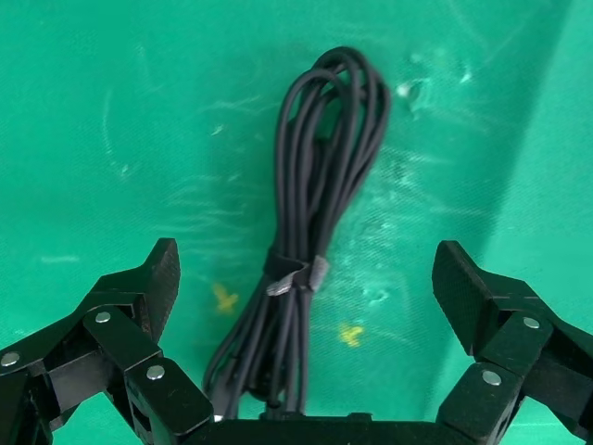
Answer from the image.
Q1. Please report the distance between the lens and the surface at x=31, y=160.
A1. The depth is 187 millimetres.

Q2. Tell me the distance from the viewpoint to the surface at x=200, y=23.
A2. About 177 millimetres from the camera.

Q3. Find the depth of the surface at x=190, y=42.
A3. About 178 millimetres from the camera.

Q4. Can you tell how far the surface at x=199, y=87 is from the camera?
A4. It's about 181 millimetres away.

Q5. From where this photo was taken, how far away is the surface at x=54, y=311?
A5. Maybe 198 millimetres.

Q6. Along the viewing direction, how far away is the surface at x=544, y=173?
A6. Maybe 182 millimetres.

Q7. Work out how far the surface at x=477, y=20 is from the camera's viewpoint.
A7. Its depth is about 173 millimetres.

